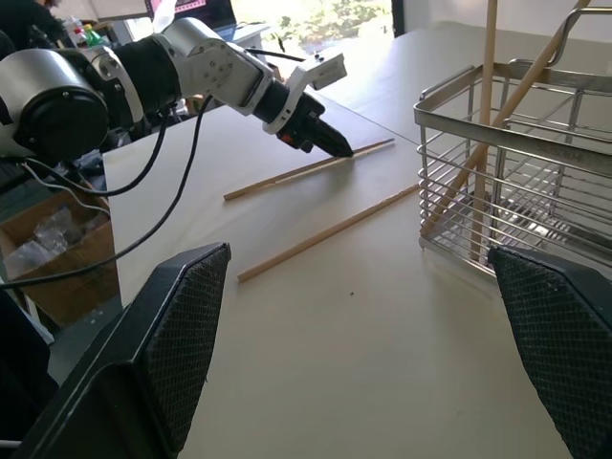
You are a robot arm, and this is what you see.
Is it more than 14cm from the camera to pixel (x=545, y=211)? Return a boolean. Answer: True
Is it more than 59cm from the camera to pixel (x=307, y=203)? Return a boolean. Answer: False
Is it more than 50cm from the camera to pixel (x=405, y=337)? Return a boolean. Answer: False
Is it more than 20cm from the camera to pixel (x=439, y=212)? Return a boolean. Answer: True
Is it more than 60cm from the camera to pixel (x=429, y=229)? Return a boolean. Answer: False
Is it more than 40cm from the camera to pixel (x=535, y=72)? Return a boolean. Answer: False
